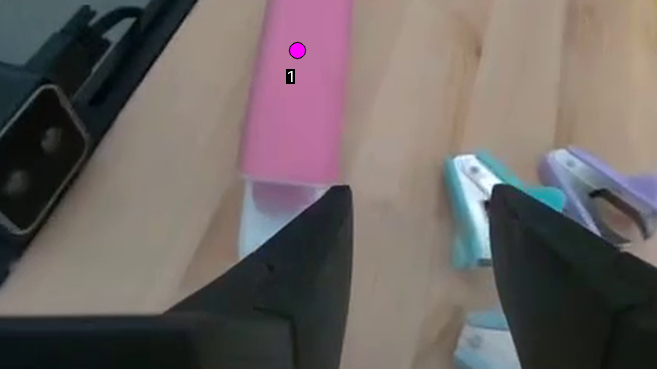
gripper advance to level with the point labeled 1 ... 2.9 inches
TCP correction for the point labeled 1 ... left by 1.5 inches / up by 0.6 inches
